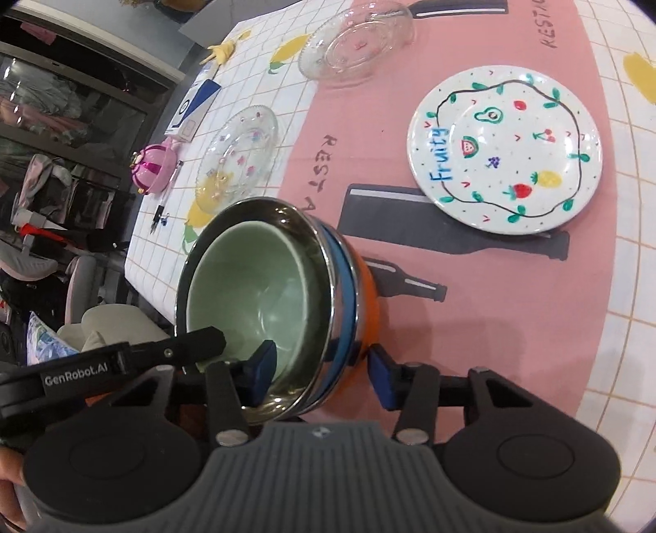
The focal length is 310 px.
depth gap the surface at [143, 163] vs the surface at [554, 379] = 289 mm
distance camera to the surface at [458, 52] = 206 mm
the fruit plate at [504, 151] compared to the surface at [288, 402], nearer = The surface at [288, 402]
